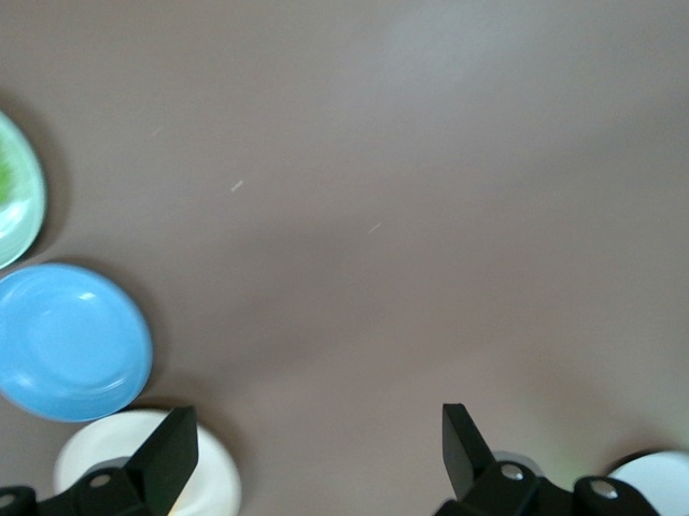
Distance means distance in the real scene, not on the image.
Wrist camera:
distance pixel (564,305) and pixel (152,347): It's about 504mm.
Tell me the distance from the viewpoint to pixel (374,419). 537mm.
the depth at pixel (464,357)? 513mm or so.
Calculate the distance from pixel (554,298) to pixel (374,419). That's roughly 270mm.
